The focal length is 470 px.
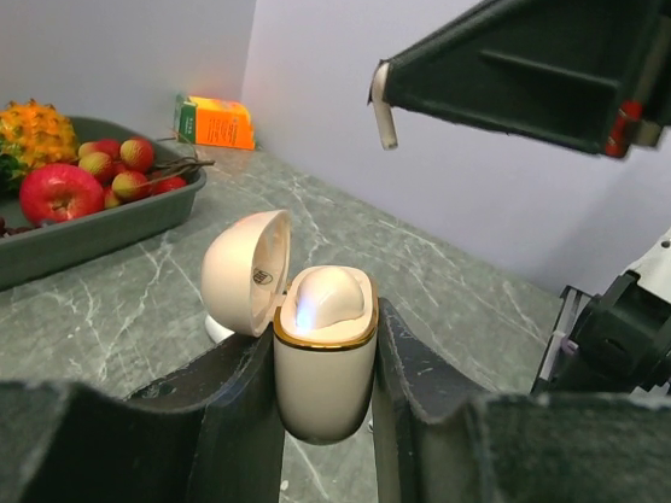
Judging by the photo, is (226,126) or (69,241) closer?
(69,241)

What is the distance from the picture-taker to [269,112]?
0.937 m

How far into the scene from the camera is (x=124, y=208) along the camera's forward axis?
49.6 centimetres

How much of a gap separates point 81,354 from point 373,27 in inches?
25.54

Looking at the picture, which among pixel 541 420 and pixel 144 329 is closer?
pixel 541 420

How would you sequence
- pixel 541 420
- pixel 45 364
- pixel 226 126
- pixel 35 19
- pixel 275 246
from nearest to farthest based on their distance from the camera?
1. pixel 541 420
2. pixel 275 246
3. pixel 45 364
4. pixel 35 19
5. pixel 226 126

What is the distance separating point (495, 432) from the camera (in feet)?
0.115

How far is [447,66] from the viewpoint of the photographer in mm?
163

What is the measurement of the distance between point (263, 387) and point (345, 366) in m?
0.017

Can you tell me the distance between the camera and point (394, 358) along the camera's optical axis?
9.4cm

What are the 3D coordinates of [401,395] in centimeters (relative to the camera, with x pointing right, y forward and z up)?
(1.1, 7.7, -2.3)

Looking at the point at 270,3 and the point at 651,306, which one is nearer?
the point at 651,306

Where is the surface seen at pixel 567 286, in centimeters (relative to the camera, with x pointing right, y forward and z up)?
(36.7, 73.0, -5.5)

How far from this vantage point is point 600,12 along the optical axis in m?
0.158

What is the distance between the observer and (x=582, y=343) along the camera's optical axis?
432mm

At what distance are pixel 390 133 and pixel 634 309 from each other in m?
0.347

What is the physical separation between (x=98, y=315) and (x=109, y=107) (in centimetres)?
46.7

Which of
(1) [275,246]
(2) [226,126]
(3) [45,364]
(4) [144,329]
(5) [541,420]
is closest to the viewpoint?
(5) [541,420]

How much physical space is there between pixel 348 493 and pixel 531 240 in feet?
1.747

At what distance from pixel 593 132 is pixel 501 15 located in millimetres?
52

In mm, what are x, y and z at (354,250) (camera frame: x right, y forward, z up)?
(27, 672, 2)

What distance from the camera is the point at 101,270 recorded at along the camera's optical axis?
19.63 inches

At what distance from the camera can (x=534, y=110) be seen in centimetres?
16.6
